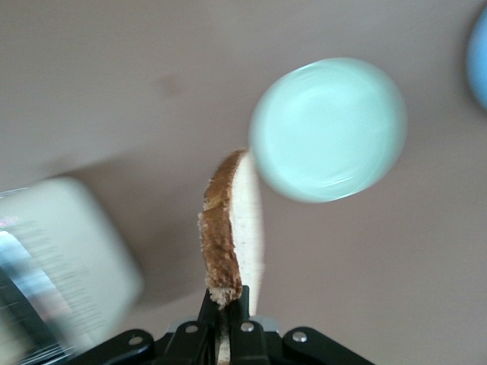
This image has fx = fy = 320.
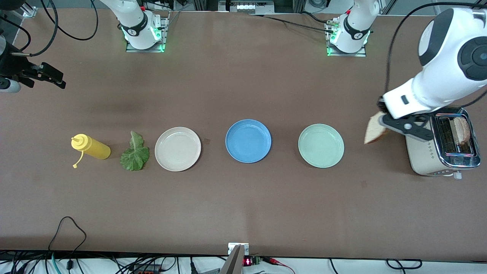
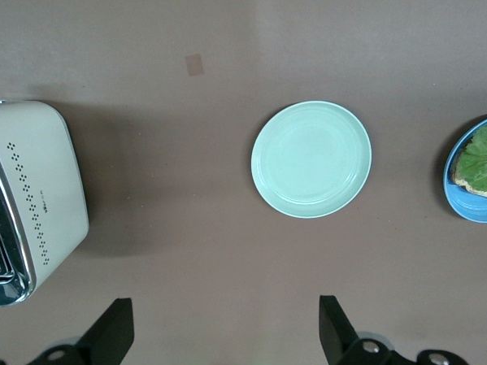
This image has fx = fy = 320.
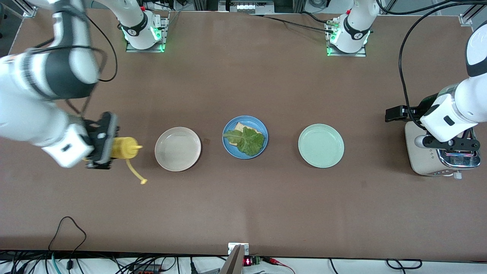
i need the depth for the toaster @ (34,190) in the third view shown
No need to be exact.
around 40 cm
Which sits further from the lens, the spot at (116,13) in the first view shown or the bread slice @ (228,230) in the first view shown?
the spot at (116,13) in the first view shown
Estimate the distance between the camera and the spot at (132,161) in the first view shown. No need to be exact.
around 50 cm
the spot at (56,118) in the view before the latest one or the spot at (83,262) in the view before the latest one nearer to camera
the spot at (56,118) in the view before the latest one
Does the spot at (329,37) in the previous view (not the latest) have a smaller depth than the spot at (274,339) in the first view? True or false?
false
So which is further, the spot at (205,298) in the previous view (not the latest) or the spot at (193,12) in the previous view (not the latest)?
the spot at (205,298) in the previous view (not the latest)
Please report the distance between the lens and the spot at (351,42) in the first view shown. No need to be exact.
around 43 cm
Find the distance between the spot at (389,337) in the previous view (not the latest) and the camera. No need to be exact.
around 67 cm
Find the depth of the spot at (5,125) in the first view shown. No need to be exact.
around 50 cm
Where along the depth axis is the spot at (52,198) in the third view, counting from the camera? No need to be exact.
around 44 cm
